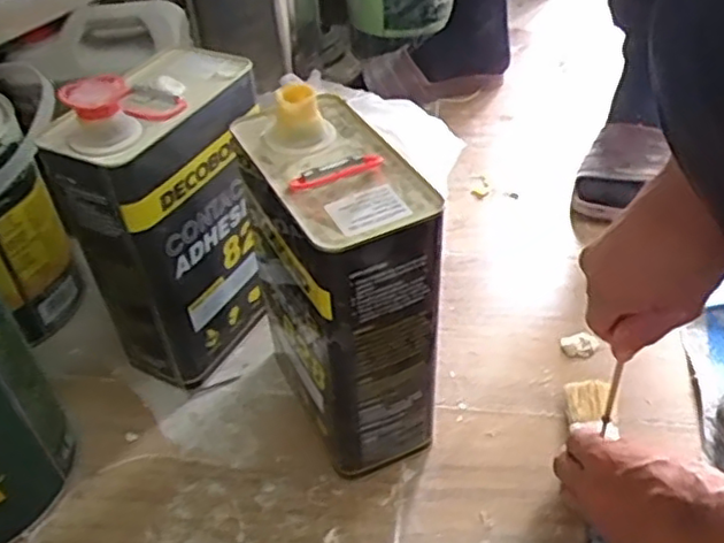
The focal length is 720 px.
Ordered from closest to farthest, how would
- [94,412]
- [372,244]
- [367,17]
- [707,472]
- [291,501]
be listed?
[372,244], [707,472], [291,501], [94,412], [367,17]

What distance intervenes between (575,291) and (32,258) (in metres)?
0.52

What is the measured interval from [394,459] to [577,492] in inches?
5.66

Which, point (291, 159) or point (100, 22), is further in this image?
point (100, 22)

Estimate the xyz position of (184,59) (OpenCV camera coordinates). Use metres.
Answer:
(-0.147, -0.176, 0.594)

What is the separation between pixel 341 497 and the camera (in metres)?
0.56

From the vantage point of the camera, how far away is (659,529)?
1.468 feet

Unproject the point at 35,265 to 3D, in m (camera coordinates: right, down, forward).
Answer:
(-0.299, -0.006, 0.654)

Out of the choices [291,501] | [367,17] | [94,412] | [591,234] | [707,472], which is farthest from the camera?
[367,17]

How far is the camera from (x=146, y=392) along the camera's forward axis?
2.091ft

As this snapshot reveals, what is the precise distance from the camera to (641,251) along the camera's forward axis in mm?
407

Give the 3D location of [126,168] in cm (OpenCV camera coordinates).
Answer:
(-15.8, -6.9, 48.2)

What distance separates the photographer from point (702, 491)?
438mm

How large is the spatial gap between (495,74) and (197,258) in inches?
23.87

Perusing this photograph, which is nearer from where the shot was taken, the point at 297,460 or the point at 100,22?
the point at 297,460

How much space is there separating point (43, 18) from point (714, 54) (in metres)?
0.60

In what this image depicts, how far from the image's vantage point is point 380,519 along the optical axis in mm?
543

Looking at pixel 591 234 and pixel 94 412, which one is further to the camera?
pixel 591 234

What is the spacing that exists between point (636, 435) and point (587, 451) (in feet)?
0.43

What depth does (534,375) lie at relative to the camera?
0.64 meters

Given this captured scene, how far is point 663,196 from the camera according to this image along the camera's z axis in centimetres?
40.1

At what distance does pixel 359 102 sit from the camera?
783 mm

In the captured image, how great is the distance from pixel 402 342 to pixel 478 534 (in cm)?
16.7
